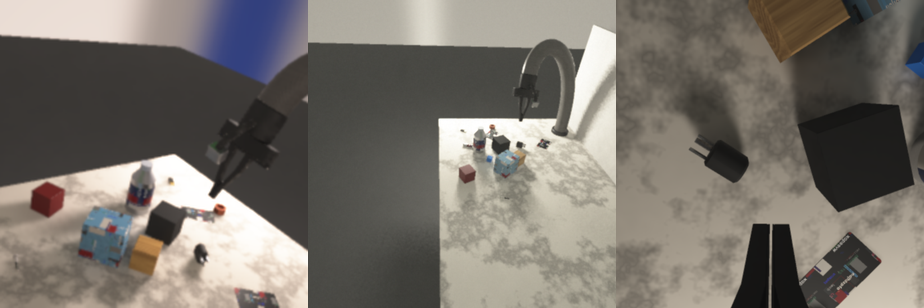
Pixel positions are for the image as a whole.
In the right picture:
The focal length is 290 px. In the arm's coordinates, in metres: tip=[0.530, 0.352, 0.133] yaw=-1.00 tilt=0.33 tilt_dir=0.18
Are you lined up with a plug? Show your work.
Plug: at (722, 159)
Spot straight below the gripper: (750, 159)
Error right in the picture ≈ -0.023 m
Error up in the picture ≈ 0.008 m
Picture right, in the arm's axes = (cos(yaw), sin(yaw)) = (cos(-1.00), sin(-1.00)) = (0.540, -0.841)
Picture up, in the arm's axes = (-sin(yaw), cos(yaw)) = (0.841, 0.540)
Move = error right × picture right + error up × picture up = -0.023 × (0.540, -0.841) + 0.008 × (0.841, 0.540) = (-0.006, 0.024) m
Target = tip + move = (0.530, 0.352) + (-0.006, 0.024) = (0.524, 0.376) m
Length of the move = √((-0.006)² + 0.024²) = 0.025 m
Lined up (within 0.02 m)? 0.025 ≥ 0.02, so no
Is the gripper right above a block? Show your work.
Block: at (858, 154)
Spot straight below the gripper: (750, 159)
Error right in the picture ≈ 0.073 m
Error up in the picture ≈ 0.016 m
Picture right, in the arm's axes = (cos(yaw), sin(yaw)) = (cos(-1.00), sin(-1.00)) = (0.540, -0.841)
Picture up, in the arm's axes = (-sin(yaw), cos(yaw)) = (0.841, 0.540)
Move = error right × picture right + error up × picture up = 0.073 × (0.540, -0.841) + 0.016 × (0.841, 0.540) = (0.053, -0.053) m
Target = tip + move = (0.530, 0.352) + (0.053, -0.053) = (0.583, 0.299) m
Length of the move = √(0.053² + (-0.053)²) = 0.075 m
Lined up (within 0.02 m)? 0.075 ≥ 0.02, so no
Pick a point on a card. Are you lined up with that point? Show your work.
Card: at (838, 274)
Spot straight below the gripper: (750, 159)
Error right in the picture ≈ 0.090 m
Error up in the picture ≈ -0.124 m
Picture right, in the arm's axes = (cos(yaw), sin(yaw)) = (cos(-1.00), sin(-1.00)) = (0.540, -0.841)
Picture up, in the arm's axes = (-sin(yaw), cos(yaw)) = (0.841, 0.540)
Move = error right × picture right + error up × picture up = 0.090 × (0.540, -0.841) + (-0.124) × (0.841, 0.540) = (-0.056, -0.143) m
Target = tip + move = (0.530, 0.352) + (-0.056, -0.143) = (0.474, 0.209) m
Length of the move = √((-0.056)² + (-0.143)²) = 0.154 m
Lined up (within 0.02 m)? 0.154 ≥ 0.02, so no
